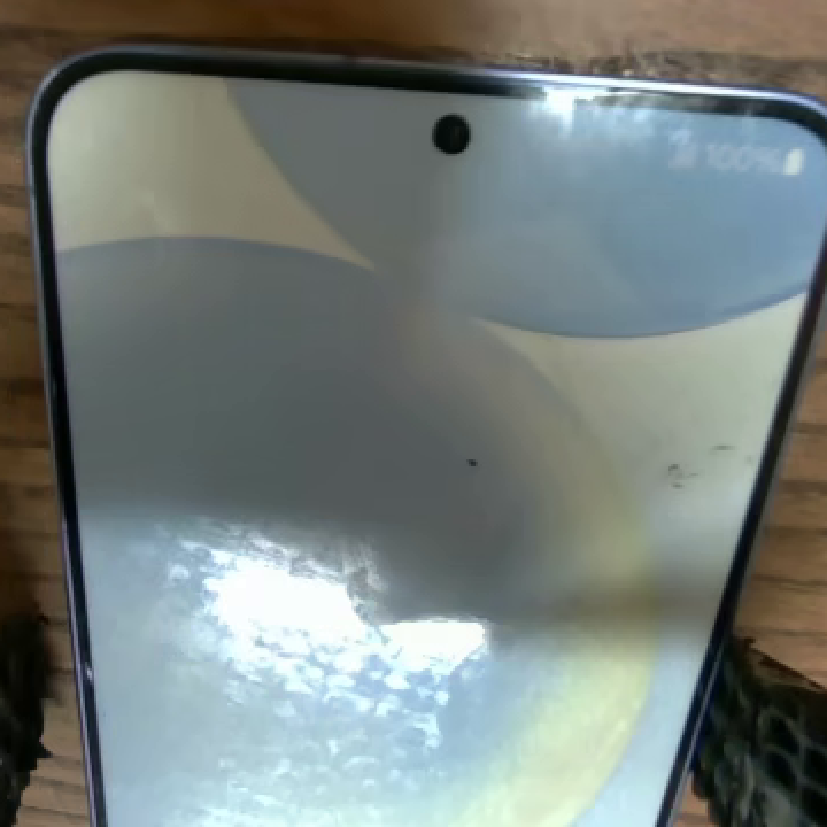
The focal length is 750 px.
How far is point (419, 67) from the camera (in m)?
0.069
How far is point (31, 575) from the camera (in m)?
0.090
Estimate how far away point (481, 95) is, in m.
0.069
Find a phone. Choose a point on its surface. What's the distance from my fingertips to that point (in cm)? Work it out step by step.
Where the fingertips would meet: at (368, 679), depth ≈ 9.5 cm
Phone: at (437, 288), depth ≈ 7.5 cm
Forward = object depth - fingertip depth = 7.5 - 9.5 = -2.0 cm
Right of the fingertips ≈ 0.7 cm
Down from the fingertips ≈ -4.6 cm
Total distance = √(forward² + right² + down²) = √((-2.0)² + 0.7² + (-4.6)²) = 5.1 cm
